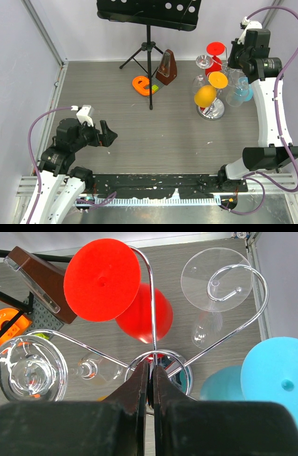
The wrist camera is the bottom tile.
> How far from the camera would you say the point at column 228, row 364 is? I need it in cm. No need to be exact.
about 49 cm
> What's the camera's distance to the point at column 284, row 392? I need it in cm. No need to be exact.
about 15 cm
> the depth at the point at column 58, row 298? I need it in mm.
about 447 mm
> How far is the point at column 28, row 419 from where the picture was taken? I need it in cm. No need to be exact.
about 3 cm
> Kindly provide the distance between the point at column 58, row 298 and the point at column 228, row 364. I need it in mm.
about 426 mm
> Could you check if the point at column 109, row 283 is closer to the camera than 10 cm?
no
